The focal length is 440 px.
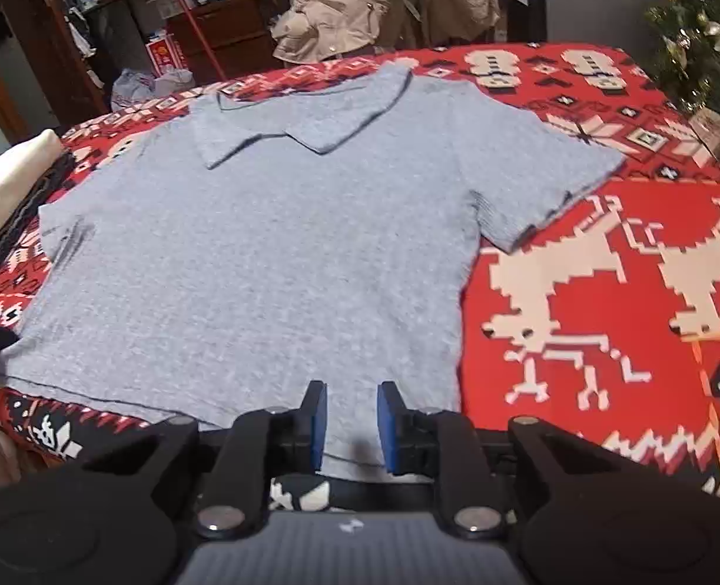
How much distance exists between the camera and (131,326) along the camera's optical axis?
29.1 cm

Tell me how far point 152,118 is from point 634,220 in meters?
0.651

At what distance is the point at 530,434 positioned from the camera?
3.30 inches

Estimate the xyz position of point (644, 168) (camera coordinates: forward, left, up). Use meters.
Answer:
(0.297, -0.235, 0.101)

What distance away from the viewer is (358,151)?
1.239 ft

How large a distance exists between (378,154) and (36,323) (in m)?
0.343

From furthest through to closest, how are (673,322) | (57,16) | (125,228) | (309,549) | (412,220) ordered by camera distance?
(57,16) > (125,228) > (412,220) > (673,322) > (309,549)

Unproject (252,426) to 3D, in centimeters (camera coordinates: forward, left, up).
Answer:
(9.0, 2.3, -2.9)

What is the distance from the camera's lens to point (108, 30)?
2.027m

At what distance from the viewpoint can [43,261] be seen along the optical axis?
38.9cm

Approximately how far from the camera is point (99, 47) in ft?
6.158

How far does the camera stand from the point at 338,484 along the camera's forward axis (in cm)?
19.6

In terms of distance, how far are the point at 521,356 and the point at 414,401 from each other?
0.062 m

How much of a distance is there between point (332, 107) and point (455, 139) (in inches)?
6.13

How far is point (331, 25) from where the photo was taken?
0.946m

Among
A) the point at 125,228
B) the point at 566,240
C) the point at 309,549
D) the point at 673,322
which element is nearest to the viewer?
the point at 309,549

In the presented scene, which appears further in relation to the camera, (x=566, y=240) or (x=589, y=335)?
(x=566, y=240)

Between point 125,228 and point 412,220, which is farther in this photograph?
point 125,228

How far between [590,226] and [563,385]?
0.409 ft

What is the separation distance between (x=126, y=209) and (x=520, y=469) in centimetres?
44.2

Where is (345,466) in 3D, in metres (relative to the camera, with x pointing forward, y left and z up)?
(0.199, 0.007, -0.083)

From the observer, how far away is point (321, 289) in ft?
0.908
